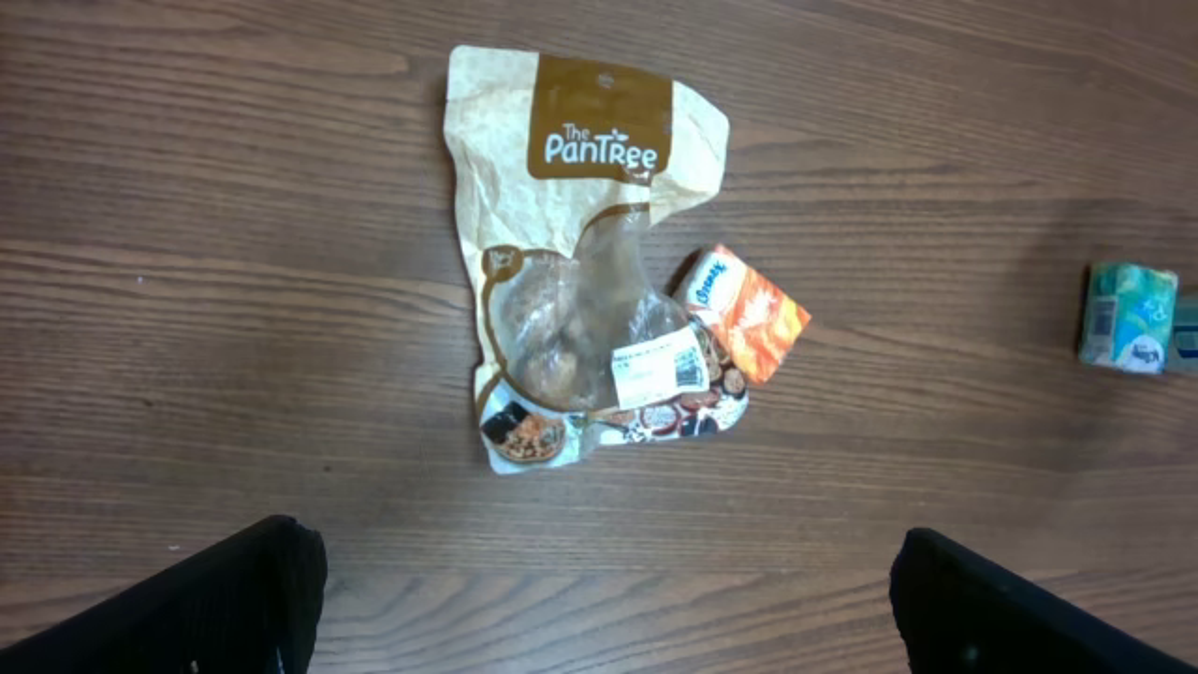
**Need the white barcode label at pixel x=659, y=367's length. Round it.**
5 cm

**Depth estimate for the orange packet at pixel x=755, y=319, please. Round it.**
35 cm

